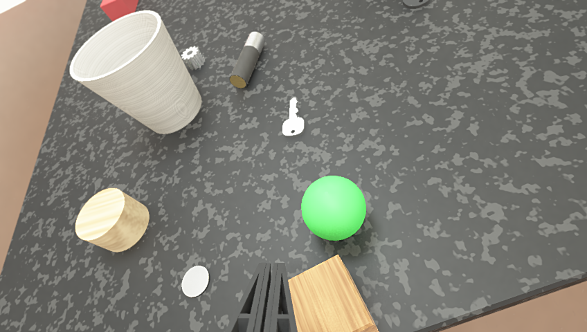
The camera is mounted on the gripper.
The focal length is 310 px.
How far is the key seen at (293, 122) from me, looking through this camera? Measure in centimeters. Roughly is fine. I'd estimate 27 cm.
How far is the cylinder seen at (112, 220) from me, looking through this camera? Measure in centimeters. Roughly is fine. I'd estimate 23 cm.
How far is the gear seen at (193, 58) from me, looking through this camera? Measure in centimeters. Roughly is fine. I'd estimate 35 cm.
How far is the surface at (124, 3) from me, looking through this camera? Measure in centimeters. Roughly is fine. I'd estimate 48 cm.
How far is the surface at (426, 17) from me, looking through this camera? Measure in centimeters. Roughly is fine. I'd estimate 29 cm.
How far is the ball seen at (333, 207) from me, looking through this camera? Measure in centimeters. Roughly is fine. I'd estimate 17 cm.
